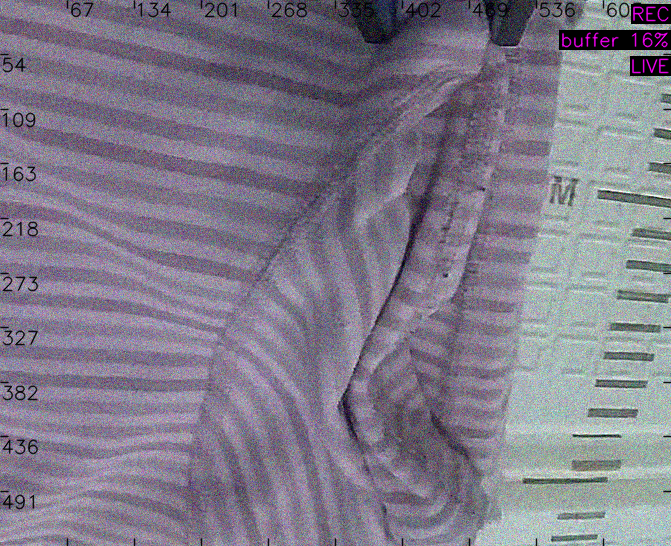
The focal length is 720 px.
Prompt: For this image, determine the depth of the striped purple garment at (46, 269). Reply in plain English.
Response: Close to 165 mm.

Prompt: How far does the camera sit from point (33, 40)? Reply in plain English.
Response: Approximately 141 mm.

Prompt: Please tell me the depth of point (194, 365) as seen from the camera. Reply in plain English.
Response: 185 mm or so.

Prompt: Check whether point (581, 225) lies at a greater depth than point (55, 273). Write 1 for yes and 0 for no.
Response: 1

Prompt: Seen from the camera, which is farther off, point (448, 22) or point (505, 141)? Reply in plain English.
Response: The farther one is point (505, 141).

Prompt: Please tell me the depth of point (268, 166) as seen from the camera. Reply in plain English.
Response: Maybe 152 mm.

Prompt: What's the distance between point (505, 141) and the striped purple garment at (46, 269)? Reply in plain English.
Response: Around 112 mm, point to point.

